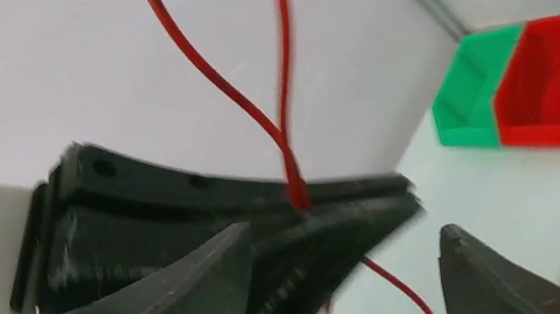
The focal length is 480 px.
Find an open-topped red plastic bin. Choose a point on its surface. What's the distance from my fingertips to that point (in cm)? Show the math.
Where the fingertips would meet: at (344, 235), depth ~ 14.9 cm
Open-topped red plastic bin: at (534, 97), depth ~ 68.9 cm
Ahead = object depth - fingertip depth = 68.9 - 14.9 = 54.0 cm
Right of the fingertips ~ 27.0 cm
Down from the fingertips ~ -13.7 cm
Distance = sqrt(ahead**2 + right**2 + down**2) = sqrt(54.0**2 + 27.0**2 + (-13.7)**2) = 61.9 cm
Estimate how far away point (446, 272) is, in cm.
14.1
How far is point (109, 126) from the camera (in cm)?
65.8
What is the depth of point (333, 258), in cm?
18.4
